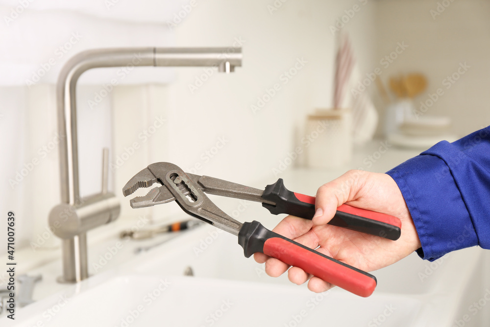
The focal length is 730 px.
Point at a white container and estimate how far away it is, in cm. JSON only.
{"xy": [329, 138], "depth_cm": 166.9}
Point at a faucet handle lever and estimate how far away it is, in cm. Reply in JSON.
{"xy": [105, 170], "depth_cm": 90.6}
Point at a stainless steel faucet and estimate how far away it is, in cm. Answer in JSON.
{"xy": [103, 202], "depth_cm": 89.6}
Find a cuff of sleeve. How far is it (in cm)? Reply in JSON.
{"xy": [434, 206], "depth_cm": 81.8}
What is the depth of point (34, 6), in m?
0.880
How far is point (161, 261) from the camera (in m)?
0.965
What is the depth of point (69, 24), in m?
0.951
